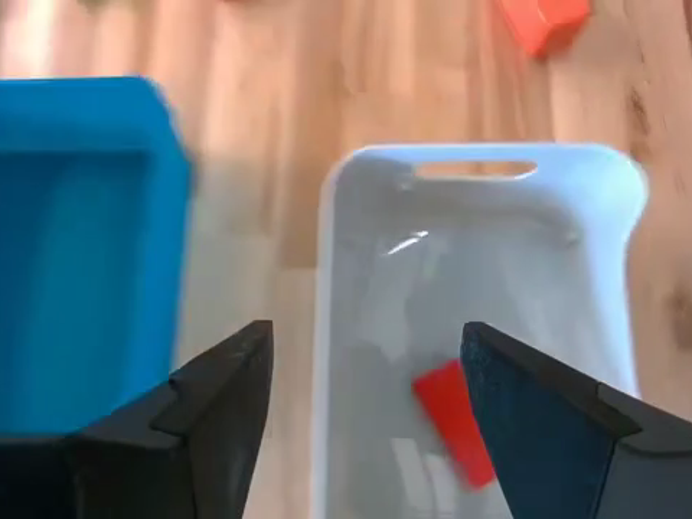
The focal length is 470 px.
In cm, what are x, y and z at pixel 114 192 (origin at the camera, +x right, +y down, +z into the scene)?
(-14.9, -4.3, 29.6)

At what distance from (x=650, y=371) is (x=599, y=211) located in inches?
3.95

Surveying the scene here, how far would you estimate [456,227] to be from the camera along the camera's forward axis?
0.916 ft

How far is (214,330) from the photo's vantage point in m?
0.275

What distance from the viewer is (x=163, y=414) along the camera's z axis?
63mm

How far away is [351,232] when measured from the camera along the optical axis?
0.890ft

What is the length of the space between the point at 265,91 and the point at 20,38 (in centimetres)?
18.8

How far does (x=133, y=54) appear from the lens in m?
0.321

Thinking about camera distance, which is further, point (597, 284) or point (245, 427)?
point (597, 284)

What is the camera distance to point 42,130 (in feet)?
0.932

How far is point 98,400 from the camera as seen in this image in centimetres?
26.7

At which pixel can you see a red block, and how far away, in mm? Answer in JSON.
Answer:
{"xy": [453, 418], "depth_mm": 245}

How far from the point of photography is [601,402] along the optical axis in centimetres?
6.8

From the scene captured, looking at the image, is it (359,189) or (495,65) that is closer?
(359,189)

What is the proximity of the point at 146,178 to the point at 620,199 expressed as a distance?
268 millimetres

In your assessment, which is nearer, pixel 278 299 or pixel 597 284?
pixel 597 284

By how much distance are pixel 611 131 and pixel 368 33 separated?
0.553ft

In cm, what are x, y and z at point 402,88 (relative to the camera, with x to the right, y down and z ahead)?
(3.7, -11.1, 30.6)
